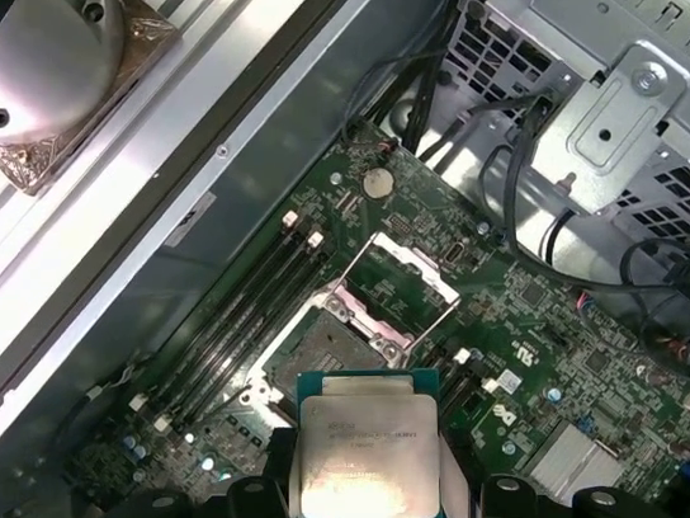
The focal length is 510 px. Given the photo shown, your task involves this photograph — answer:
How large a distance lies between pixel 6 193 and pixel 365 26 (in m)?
0.295

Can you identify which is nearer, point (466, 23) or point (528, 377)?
point (466, 23)

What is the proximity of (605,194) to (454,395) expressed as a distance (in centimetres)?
14.8

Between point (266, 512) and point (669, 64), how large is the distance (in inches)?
10.83

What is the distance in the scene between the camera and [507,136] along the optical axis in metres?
0.343

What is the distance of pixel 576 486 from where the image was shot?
1.011 feet

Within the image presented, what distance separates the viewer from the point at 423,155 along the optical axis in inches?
13.50

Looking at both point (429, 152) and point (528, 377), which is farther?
point (429, 152)

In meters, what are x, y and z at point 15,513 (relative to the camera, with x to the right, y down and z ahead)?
(-0.158, 0.122, 0.239)

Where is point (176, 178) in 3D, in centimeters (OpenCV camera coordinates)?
(-6.0, -2.9, 18.0)

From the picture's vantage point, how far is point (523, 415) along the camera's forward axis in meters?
0.320

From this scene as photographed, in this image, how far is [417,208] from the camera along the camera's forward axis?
0.329 m

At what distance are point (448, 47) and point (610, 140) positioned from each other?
121 millimetres

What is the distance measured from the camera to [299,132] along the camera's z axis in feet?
0.841

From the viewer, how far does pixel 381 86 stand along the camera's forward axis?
33.8 cm

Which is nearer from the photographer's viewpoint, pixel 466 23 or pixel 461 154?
pixel 466 23

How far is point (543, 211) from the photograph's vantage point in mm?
341
